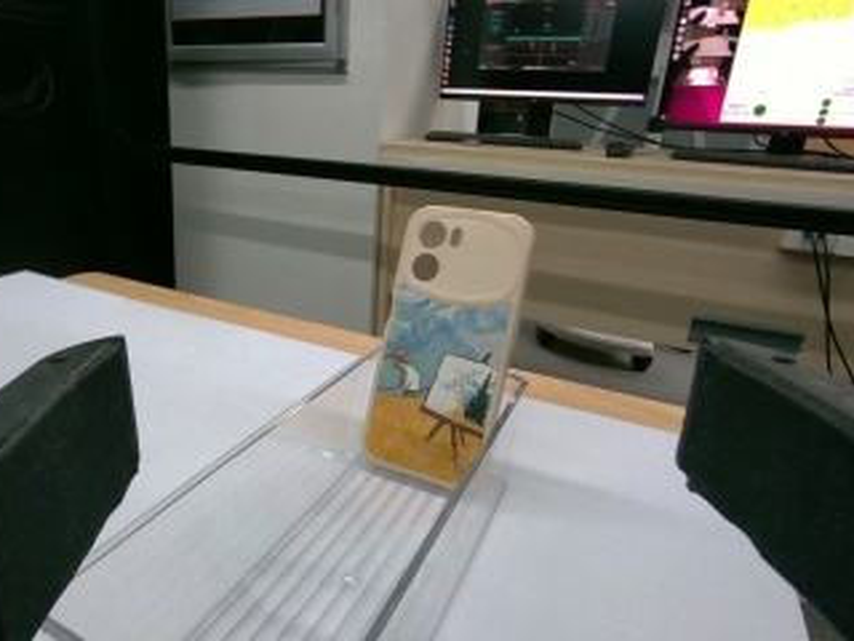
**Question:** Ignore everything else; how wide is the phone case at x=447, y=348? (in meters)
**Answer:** About 0.077m.

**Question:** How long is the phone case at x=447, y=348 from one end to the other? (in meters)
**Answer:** About 0.168m.

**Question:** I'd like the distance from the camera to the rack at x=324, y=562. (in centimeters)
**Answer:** About 29.0cm.

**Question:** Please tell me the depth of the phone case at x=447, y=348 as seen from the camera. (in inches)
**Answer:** About 13.9in.

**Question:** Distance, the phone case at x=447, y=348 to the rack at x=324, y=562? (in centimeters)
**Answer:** About 14.1cm.

